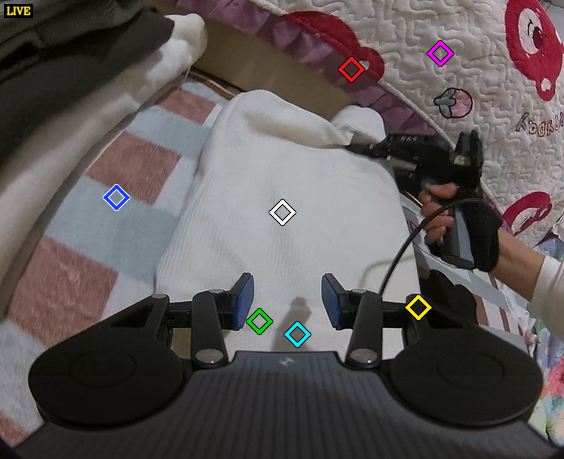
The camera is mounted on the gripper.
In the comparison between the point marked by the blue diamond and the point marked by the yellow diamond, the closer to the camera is the point marked by the yellow diamond.
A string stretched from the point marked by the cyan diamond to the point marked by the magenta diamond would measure 0.432 m.
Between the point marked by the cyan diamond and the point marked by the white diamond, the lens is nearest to the point marked by the cyan diamond.
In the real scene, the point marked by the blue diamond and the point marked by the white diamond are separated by 0.137 m, point to point.
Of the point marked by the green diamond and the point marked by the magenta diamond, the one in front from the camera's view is the point marked by the green diamond.
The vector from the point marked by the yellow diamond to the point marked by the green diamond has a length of 0.109 m.
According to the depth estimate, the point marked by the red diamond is 0.338 m from the camera.
